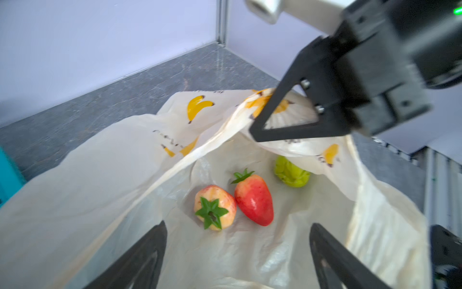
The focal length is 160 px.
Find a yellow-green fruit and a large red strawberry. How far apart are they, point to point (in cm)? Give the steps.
Yellow-green fruit: at (294, 177), depth: about 27.9 cm
Large red strawberry: at (252, 196), depth: about 25.4 cm
Difference across the image: about 7.8 cm
Depth difference = 27.9 - 25.4 = 2.5 cm
Distance = sqrt(difference across the image^2 + depth difference^2) = sqrt(7.8^2 + 2.5^2) = 8.2 cm
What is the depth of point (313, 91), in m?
0.12
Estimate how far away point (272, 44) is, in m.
0.53
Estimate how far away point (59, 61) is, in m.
0.35
